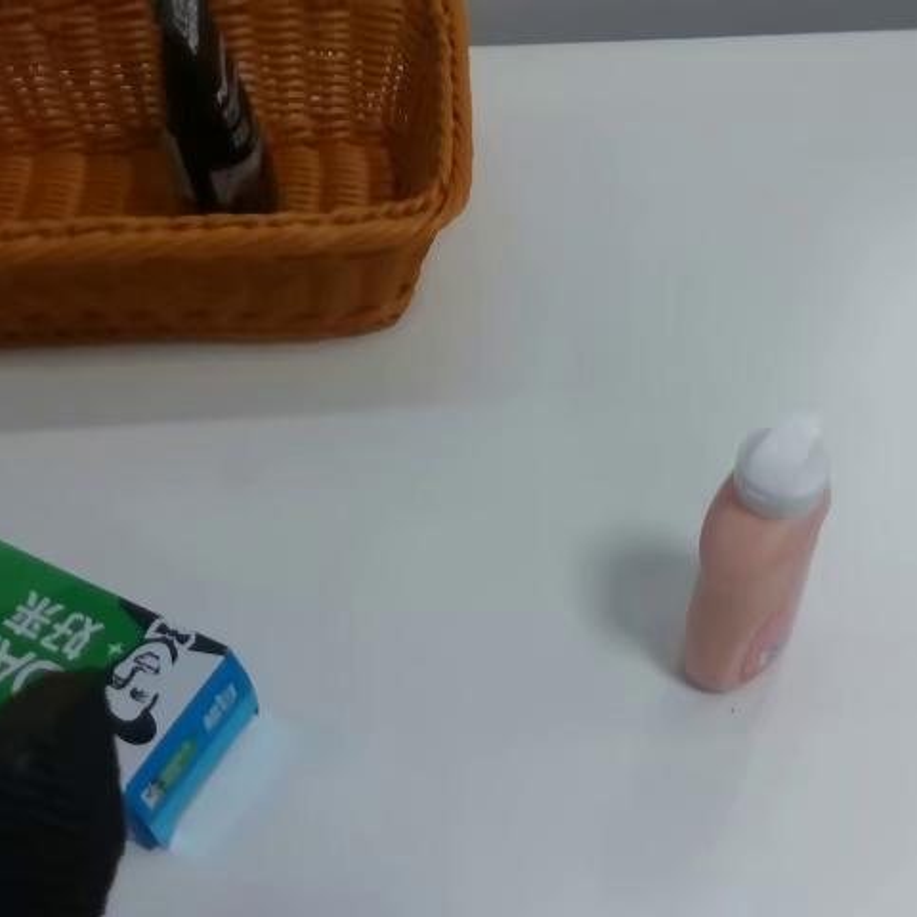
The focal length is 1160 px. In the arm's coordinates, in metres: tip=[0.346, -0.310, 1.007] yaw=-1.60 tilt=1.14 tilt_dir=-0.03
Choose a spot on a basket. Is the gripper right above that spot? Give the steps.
Basket: at (184, 277)
Going straight down, the gripper lands: below the picture
Offset right in the picture ≈ -0.145 m
Offset up in the picture ≈ 0.315 m
Picture right, in the arm's axes = (cos(yaw), sin(yaw)) = (cos(-1.60), sin(-1.60)) = (-0.029, -1.000)
Picture up, in the arm's axes = (-sin(yaw), cos(yaw)) = (1.000, -0.029)
Move = offset right * picture right + offset up * picture up = -0.145 * (-0.029, -1.000) + 0.315 * (1.000, -0.029) = (0.319, 0.136) m
Target = tip + move = (0.346, -0.310) + (0.319, 0.136) = (0.665, -0.174) m
Length of the move = sqrt(0.319^2 + 0.136^2) = 0.347 m
Lined up (within 0.02 m)? 0.347 >= 0.02, so no
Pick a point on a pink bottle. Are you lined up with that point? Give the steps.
Pink bottle: at (753, 562)
Going straight down, the gripper lands: below the picture
Offset right in the picture ≈ 0.061 m
Offset up in the picture ≈ 0.158 m
Picture right, in the arm's axes = (cos(yaw), sin(yaw)) = (cos(-1.60), sin(-1.60)) = (-0.029, -1.000)
Picture up, in the arm's axes = (-sin(yaw), cos(yaw)) = (1.000, -0.029)
Move = offset right * picture right + offset up * picture up = 0.061 * (-0.029, -1.000) + 0.158 * (1.000, -0.029) = (0.156, -0.066) m
Target = tip + move = (0.346, -0.310) + (0.156, -0.066) = (0.502, -0.376) m
Length of the move = sqrt(0.156^2 + (-0.066)^2) = 0.169 m
Lined up (within 0.02 m)? 0.169 >= 0.02, so no
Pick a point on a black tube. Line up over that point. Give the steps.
Black tube: at (211, 106)
Going straight down, the gripper lands: below the picture
Offset right in the picture ≈ -0.137 m
Offset up in the picture ≈ 0.375 m
Picture right, in the arm's axes = (cos(yaw), sin(yaw)) = (cos(-1.60), sin(-1.60)) = (-0.029, -1.000)
Picture up, in the arm's axes = (-sin(yaw), cos(yaw)) = (1.000, -0.029)
Move = offset right * picture right + offset up * picture up = -0.137 * (-0.029, -1.000) + 0.375 * (1.000, -0.029) = (0.379, 0.126) m
Target = tip + move = (0.346, -0.310) + (0.379, 0.126) = (0.725, -0.184) m
Length of the move = sqrt(0.379^2 + 0.126^2) = 0.399 m
Lined up to begin with (within 0.02 m)? 0.399 >= 0.02, so no
